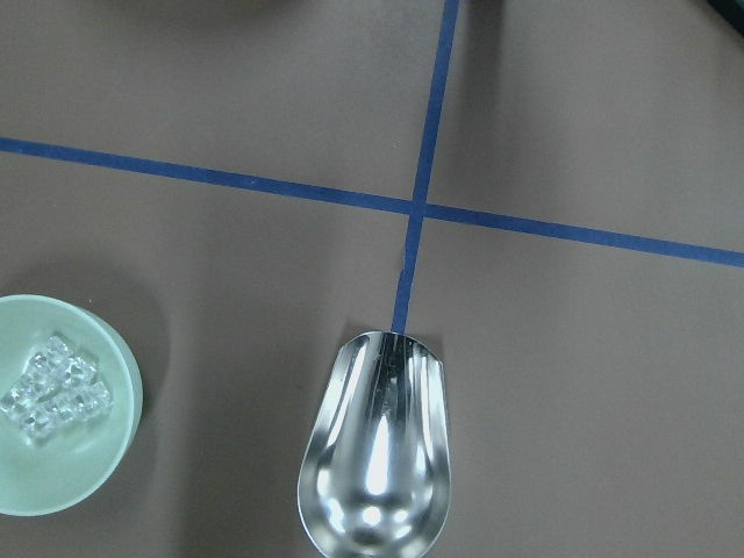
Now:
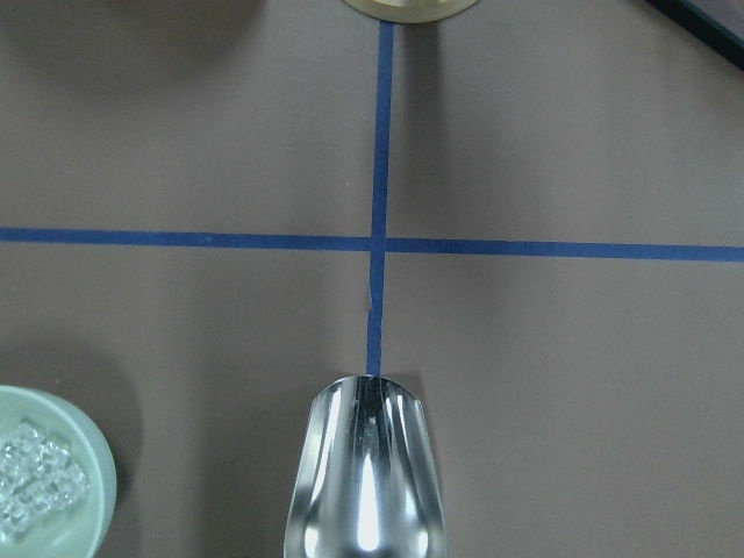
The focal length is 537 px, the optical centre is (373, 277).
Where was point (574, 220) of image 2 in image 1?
[610, 209]
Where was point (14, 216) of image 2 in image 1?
[64, 135]
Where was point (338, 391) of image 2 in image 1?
[364, 344]
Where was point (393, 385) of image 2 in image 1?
[418, 345]
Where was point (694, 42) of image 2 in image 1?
out of view
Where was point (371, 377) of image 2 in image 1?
[396, 334]
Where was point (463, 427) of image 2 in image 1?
[476, 393]
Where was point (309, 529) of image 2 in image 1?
[322, 470]
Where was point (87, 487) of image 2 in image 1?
[111, 404]
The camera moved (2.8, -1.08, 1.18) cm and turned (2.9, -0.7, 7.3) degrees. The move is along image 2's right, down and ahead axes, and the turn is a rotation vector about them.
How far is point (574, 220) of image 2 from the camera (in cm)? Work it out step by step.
In image 1: (610, 209)
Lens distortion: small
With the camera's turn undone = (610, 209) rotated by (-2.9, 0.7, -7.3) degrees = (607, 206)
Parallax in x = 607 - 574 = 33 px
Pixels from centre = 607 - 373 = 234 px
Depth = (focal length × move right - pixels from centre × move ahead) / parallax = (537 × 2.8 - 234 × 1.18) / 33 = (1503.6 - 276.12) / 33 = 1227.48 / 33 = 37.2 cm
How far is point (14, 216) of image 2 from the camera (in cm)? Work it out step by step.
In image 1: (64, 135)
Lens distortion: small
With the camera's turn undone = (64, 135) rotated by (-2.9, 0.7, -7.3) degrees = (62, 204)
Parallax in x = 62 - 14 = 48 px
Pixels from centre = 62 - 373 = -311 px
Depth = (focal length × move right - pixels from centre × move ahead) / parallax = (537 × 2.8 - (-311) × 1.18) / 48 = (1503.6 - (-366.98)) / 48 = 1870.58 / 48 = 39.0 cm
